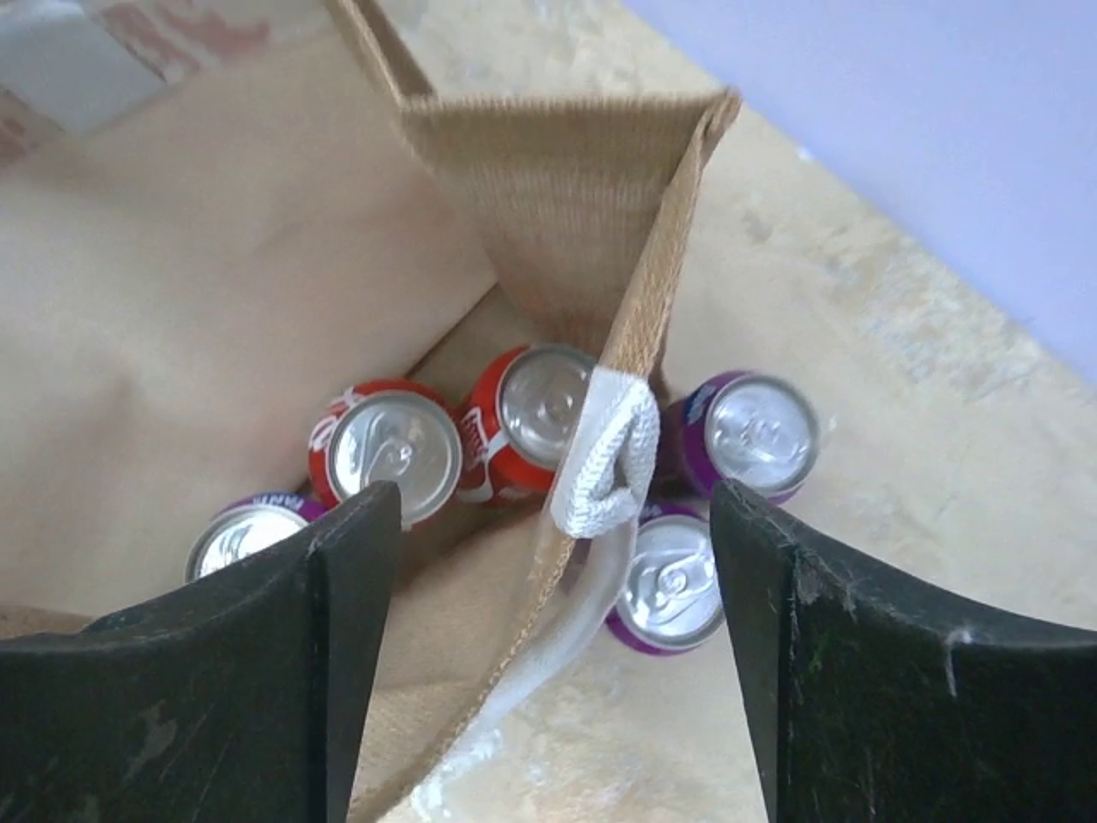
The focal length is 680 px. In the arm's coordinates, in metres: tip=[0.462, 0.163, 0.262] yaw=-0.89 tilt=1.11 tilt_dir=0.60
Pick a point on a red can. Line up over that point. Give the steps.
Red can: pixel (520, 412)
Where the gripper would land: (502, 530)
Error right in the image ≈ 0.004 m
Error up in the image ≈ 0.046 m
Image right, in the arm's axes = (cos(yaw), sin(yaw)) = (cos(-0.89), sin(-0.89)) = (0.629, -0.777)
Image up, in the arm's axes = (-sin(yaw), cos(yaw)) = (0.777, 0.629)
Move = error right × image right + error up × image up = 0.004 × (0.629, -0.777) + 0.046 × (0.777, 0.629) = (0.038, 0.026) m
New position = tip + move = (0.462, 0.163) + (0.038, 0.026) = (0.500, 0.189) m
Length of the move = √(0.038² + 0.026²) = 0.046 m
Already lined up (within 0.02 m)? 0.046 ≥ 0.02, so no
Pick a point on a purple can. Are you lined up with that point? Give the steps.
Purple can: pixel (669, 609)
Where the gripper would land: (502, 530)
Error right in the image ≈ 0.067 m
Error up in the image ≈ -0.035 m
Image right, in the arm's axes = (cos(yaw), sin(yaw)) = (cos(-0.89), sin(-0.89)) = (0.629, -0.777)
Image up, in the arm's axes = (-sin(yaw), cos(yaw)) = (0.777, 0.629)
Move = error right × image right + error up × image up = 0.067 × (0.629, -0.777) + (-0.035) × (0.777, 0.629) = (0.015, -0.074) m
New position = tip + move = (0.462, 0.163) + (0.015, -0.074) = (0.477, 0.089) m
Length of the move = √(0.015² + (-0.074)²) = 0.076 m
Lined up (within 0.02 m)? 0.076 ≥ 0.02, so no
